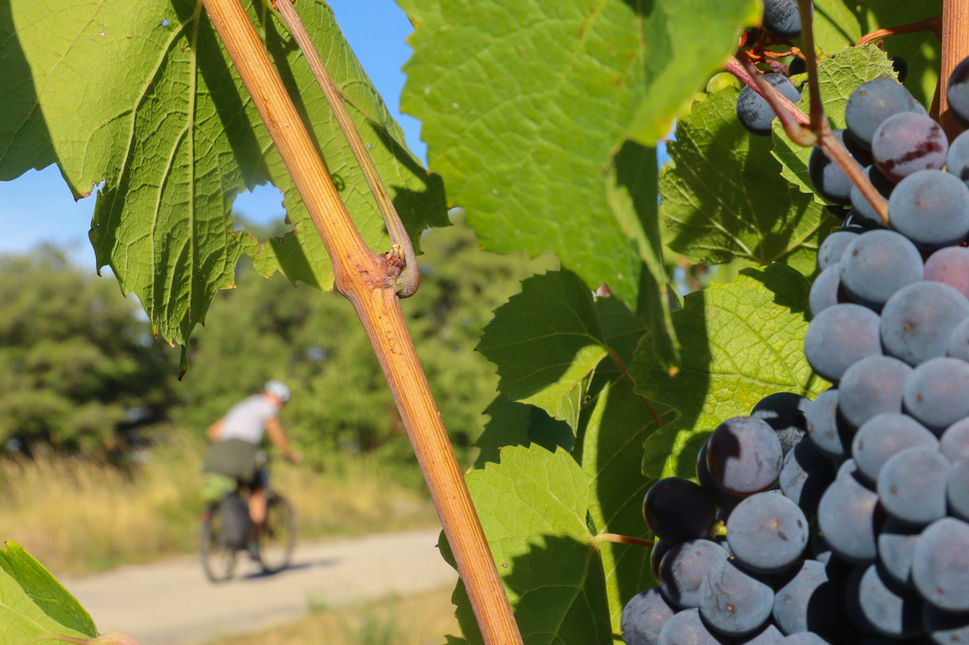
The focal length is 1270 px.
If you stretched a string from the green grape leaf at (549, 568) straight to the ripe blue-purple grape at (849, 517), how long would it be? [m]
0.098
how long the ripe blue-purple grape at (849, 517) is? [m]
0.015
What's the range from the camera to the green grape leaf at (549, 568)? [m]
0.281
